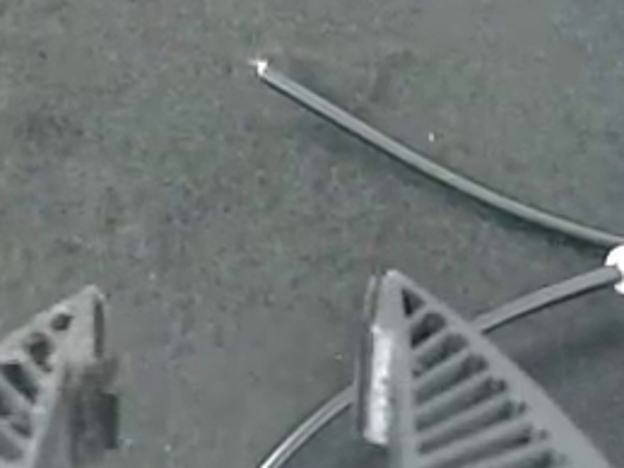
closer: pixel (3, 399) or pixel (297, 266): pixel (3, 399)
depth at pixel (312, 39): 22.3 centimeters
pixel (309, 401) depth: 18.9 centimeters
